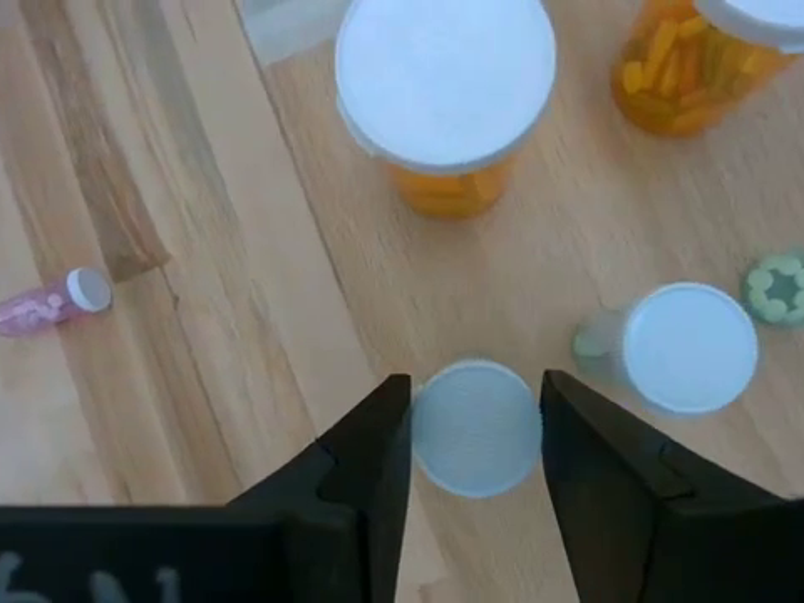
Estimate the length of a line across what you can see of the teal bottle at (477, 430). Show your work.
Actual size ≈ 2.7 cm
Opposite edges: (477, 359), (477, 498)
Apparent size = 498 − 359 = 139 px
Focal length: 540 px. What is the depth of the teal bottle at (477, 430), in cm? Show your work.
Depth = focal length × actual size ÷ apparent size = 540 × 2.7 ÷ 139 = 10.5 cm
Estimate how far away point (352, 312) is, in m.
0.17
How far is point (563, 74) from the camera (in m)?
0.17
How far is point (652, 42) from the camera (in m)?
0.15
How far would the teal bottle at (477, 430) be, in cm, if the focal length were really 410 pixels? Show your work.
Depth = focal length × actual size ÷ apparent size = 410 × 2.7 ÷ 139 = 8.0 cm
